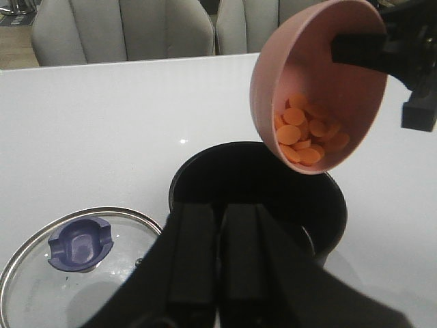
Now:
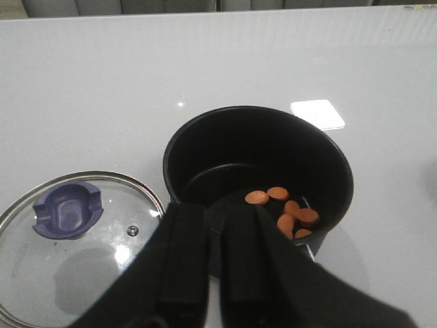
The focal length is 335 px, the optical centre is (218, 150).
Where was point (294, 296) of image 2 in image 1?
on the gripper
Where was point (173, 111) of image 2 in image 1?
[176, 147]
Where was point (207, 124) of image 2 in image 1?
[209, 159]
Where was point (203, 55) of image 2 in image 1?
[204, 95]
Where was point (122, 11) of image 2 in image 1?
[127, 58]
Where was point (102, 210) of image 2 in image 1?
[112, 243]
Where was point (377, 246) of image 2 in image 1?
[376, 272]
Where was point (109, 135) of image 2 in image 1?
[117, 173]
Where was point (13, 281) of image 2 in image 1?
[27, 315]
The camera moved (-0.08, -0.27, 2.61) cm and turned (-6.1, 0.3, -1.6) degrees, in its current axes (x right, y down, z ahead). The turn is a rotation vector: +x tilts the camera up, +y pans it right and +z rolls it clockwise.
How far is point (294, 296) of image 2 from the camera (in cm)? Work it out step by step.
In image 1: it moves with the camera, so can't triangulate
Depth ~ 6.9 cm
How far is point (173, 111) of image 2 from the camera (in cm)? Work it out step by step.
In image 1: (176, 147)
Lens distortion: small
Corrected for the turn = (176, 147) rotated by (6.1, -0.3, 1.6) degrees = (175, 110)
Shift in x = 175 - 173 = 2 px, too small to triangulate
Depth ~ 50.0 cm
